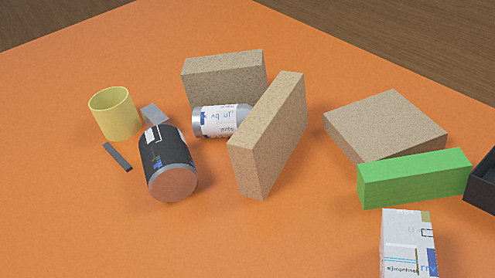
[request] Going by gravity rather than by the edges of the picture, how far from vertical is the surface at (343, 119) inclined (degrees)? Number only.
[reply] 90
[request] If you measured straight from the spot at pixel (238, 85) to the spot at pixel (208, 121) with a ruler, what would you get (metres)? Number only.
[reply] 0.09
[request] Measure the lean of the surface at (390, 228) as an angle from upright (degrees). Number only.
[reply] 90
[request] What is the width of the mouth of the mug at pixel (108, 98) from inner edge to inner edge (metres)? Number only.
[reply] 0.07
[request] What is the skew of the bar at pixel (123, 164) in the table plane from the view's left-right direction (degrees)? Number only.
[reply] 50
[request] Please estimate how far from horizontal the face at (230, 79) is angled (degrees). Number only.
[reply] 90
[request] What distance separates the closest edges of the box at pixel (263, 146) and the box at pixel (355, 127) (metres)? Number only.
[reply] 0.03
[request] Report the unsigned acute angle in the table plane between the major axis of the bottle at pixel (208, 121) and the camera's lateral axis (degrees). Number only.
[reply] 7
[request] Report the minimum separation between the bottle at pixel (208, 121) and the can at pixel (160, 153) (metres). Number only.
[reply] 0.02
